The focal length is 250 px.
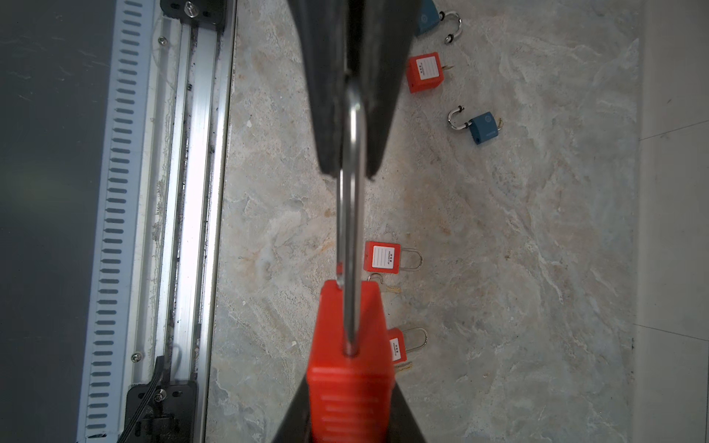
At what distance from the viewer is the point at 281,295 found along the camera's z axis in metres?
0.332

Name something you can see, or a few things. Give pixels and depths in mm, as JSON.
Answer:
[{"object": "worktop", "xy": [517, 268], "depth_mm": 407}]

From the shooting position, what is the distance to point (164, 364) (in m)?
0.297

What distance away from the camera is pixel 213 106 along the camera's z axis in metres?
0.317

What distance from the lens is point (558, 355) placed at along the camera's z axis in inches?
16.61

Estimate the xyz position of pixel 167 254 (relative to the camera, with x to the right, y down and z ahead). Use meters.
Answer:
(-0.212, 0.017, 0.303)

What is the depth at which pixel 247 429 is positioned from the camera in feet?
1.054

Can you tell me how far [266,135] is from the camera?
33.0 cm

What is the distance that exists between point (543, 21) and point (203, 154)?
0.581 m

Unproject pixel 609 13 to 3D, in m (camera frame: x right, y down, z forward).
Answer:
(0.483, -0.381, 0.452)

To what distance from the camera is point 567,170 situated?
0.430m

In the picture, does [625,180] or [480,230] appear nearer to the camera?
[480,230]

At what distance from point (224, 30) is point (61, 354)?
0.409 meters

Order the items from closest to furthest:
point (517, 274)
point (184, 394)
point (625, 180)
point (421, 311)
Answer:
point (184, 394) → point (421, 311) → point (517, 274) → point (625, 180)

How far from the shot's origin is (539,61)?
0.420 meters

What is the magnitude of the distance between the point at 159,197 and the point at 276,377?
256 mm

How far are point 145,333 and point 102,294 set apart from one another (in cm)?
6.3

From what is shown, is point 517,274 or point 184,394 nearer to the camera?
point 184,394
